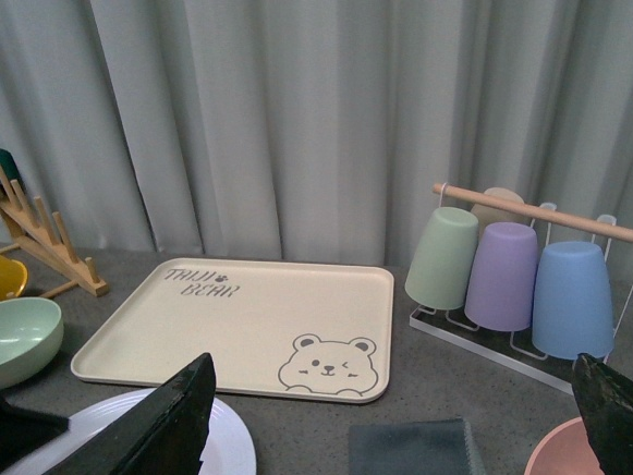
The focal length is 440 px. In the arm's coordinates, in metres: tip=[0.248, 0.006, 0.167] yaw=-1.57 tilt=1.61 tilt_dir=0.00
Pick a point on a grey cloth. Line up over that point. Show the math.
Grey cloth: at (417, 473)
Spot straight below the gripper: below the image
Offset right in the image: about 0.044 m
Offset up in the image: about 0.174 m
Image right, in the arm's axes = (cos(yaw), sin(yaw)) = (cos(-1.57), sin(-1.57)) = (0.001, -1.000)
Image up, in the arm's axes = (-sin(yaw), cos(yaw)) = (1.000, 0.001)
Move = offset right * image right + offset up * image up = 0.044 * (0.001, -1.000) + 0.174 * (1.000, 0.001) = (0.174, -0.044) m
New position = tip + move = (0.248, 0.006) + (0.174, -0.044) = (0.422, -0.038) m
Distance to move = sqrt(0.174^2 + (-0.044)^2) = 0.179 m
Lined up before the move (within 0.02 m)? 0.179 >= 0.02, so no
